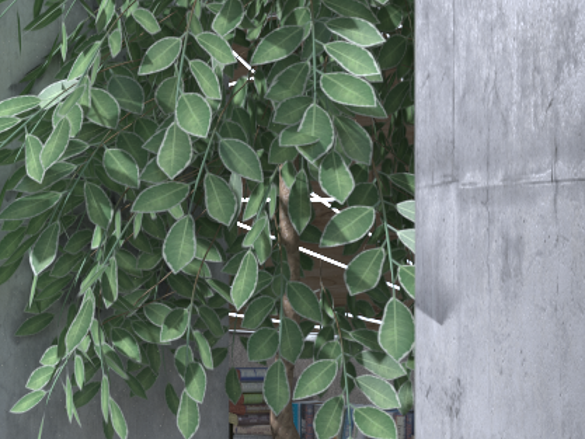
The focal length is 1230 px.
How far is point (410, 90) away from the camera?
147cm

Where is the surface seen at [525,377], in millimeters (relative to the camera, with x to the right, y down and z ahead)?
(209, 143, 1123)

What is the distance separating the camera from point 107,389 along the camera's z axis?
4.66 feet

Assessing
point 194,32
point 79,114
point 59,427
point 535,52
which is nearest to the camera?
point 535,52

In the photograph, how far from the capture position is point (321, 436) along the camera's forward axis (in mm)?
1375

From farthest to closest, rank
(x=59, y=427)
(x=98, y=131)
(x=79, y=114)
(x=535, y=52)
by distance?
(x=59, y=427)
(x=98, y=131)
(x=79, y=114)
(x=535, y=52)

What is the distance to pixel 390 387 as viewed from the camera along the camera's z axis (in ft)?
4.34

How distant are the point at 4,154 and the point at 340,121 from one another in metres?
0.45

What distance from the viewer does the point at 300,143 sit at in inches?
49.9

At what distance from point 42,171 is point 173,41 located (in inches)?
8.5

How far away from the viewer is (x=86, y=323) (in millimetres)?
1326

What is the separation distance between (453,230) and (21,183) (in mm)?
539

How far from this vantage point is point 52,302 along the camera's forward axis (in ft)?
5.74

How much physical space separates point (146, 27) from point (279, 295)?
35cm

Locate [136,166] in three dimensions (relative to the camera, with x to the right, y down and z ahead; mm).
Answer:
(-186, -63, 1459)

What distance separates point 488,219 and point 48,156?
0.51 metres

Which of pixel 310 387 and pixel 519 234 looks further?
pixel 310 387

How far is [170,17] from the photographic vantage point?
169 cm

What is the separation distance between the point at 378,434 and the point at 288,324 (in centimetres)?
16

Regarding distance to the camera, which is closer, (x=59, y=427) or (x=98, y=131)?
(x=98, y=131)

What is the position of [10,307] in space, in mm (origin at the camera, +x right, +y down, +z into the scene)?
(-404, 127, 1735)

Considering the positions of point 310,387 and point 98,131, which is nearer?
point 310,387

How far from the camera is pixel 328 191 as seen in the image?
1267 millimetres
